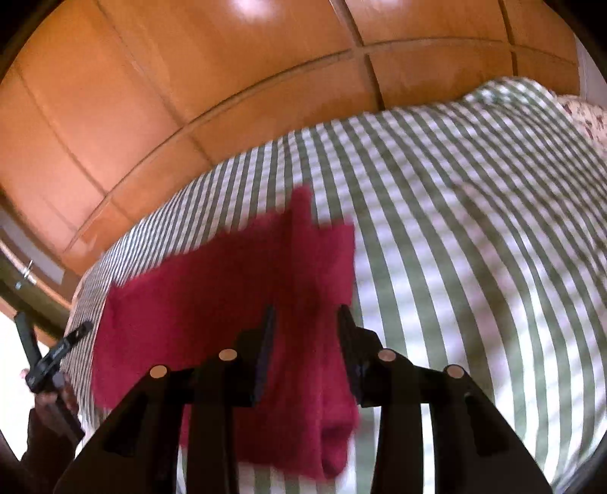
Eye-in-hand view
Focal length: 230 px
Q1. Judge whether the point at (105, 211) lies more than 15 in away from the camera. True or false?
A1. true

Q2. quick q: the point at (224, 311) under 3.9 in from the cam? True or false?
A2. false

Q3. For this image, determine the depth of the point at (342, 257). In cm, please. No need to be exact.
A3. About 21 cm.

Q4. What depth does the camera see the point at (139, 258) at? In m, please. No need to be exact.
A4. 0.45 m or so.

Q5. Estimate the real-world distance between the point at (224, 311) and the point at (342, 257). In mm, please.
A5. About 131 mm apart.

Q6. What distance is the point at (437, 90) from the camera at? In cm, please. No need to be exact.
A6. Roughly 34 cm.

